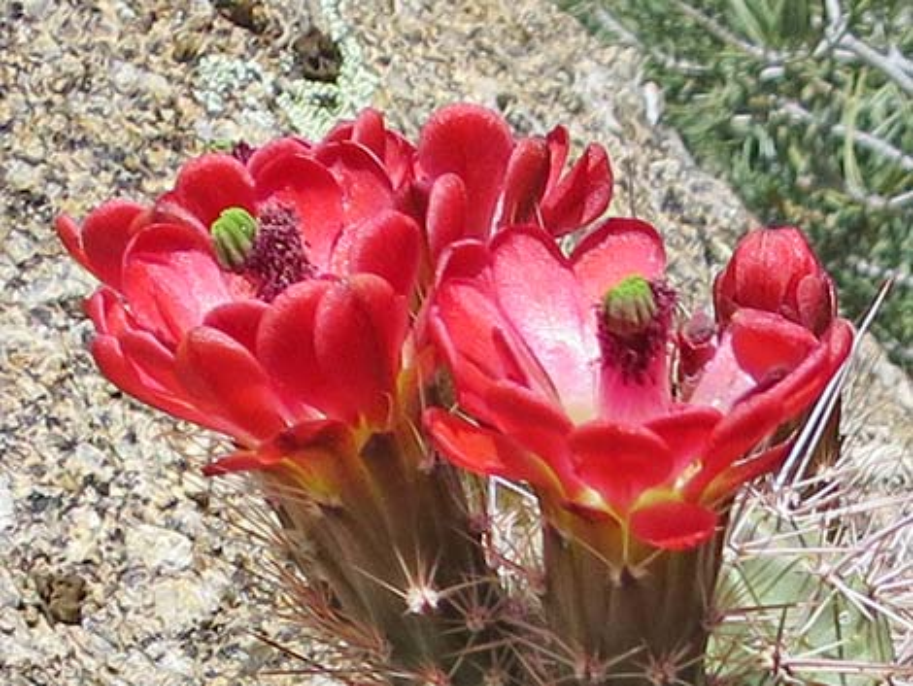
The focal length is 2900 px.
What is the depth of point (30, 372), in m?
0.493
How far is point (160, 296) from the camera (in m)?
0.336
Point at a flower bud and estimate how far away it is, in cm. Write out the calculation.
Location: (776, 280)
Opposite edges: (727, 267), (834, 298)
Size in pixels = √((834 − 727)² + (298 − 267)²) = 111 px
Actual size ≈ 1.3 cm
Depth = focal length × actual size / size in pixels = 2900 × 1.3 / 111 = 34.0 cm
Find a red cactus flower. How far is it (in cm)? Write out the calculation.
Location: (612, 379)
Opposite edges: (430, 321), (783, 445)
Size in pixels = √((783 − 430)² + (445 − 321)²) = 374 px
Actual size ≈ 4.1 cm
Depth = focal length × actual size / size in pixels = 2900 × 4.1 / 374 = 31.8 cm
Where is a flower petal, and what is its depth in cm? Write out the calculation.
Location: (548, 313)
Opposite edges: (511, 228), (593, 414)
Size in pixels = √((593 − 511)² + (414 − 228)²) = 203 px
Actual size ≈ 2.3 cm
Depth = focal length × actual size / size in pixels = 2900 × 2.3 / 203 = 32.9 cm
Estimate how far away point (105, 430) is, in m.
0.492
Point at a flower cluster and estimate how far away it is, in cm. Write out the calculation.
Location: (459, 368)
Opposite edges: (63, 240), (779, 461)
Size in pixels = √((779 − 63)² + (461 − 240)²) = 749 px
Actual size ≈ 8.7 cm
Depth = focal length × actual size / size in pixels = 2900 × 8.7 / 749 = 33.7 cm
